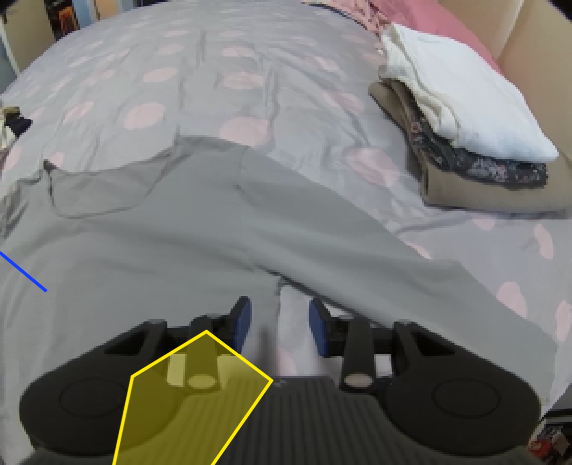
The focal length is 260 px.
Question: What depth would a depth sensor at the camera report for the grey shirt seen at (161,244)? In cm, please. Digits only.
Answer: 25

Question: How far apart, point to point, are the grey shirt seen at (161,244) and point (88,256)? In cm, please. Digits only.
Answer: 9

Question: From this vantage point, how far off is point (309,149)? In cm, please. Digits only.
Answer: 33

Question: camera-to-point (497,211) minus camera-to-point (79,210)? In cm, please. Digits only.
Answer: 4

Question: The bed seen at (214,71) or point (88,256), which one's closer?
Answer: point (88,256)

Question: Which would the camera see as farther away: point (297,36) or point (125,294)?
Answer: point (297,36)

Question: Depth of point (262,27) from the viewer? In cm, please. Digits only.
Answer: 56

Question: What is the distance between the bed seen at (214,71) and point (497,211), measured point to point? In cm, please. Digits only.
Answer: 54

